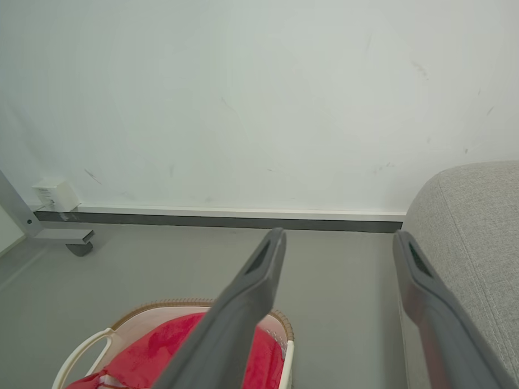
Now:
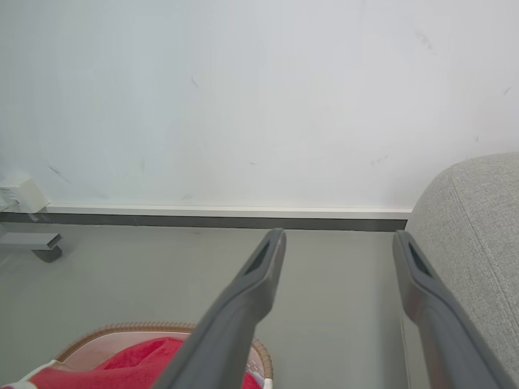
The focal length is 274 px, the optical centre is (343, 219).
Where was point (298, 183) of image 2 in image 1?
[309, 187]
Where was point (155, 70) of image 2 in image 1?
[190, 89]
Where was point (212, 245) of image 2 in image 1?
[230, 243]
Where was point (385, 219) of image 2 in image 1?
[384, 221]
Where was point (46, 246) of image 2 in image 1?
[81, 240]
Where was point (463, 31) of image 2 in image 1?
[451, 62]
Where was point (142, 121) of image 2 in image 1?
[174, 132]
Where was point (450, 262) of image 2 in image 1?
[432, 243]
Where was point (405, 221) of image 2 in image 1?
[401, 223]
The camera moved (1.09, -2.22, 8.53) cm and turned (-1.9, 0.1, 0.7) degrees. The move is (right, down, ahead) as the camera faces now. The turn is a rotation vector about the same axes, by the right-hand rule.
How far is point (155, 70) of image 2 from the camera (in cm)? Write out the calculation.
In image 1: (190, 89)
Lens distortion: too large to triangulate
Depth by eye ≈ 51.4 cm
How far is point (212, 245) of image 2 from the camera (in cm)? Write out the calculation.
In image 1: (230, 243)
Lens distortion: small
Corrected for the turn = (230, 243) rotated by (1.9, -0.1, -0.7) degrees = (230, 235)
Disparity in x = 230 - 212 = 18 px
Pixels from centre = 230 - 343 = -113 px
Depth = (focal length · move right - pixels from centre · move ahead) / disparity = (274 · 1.09 - (-113) · 8.53) / 18 = (298.66 - (-963.89)) / 18 = 1262.55 / 18 = 70.1 cm
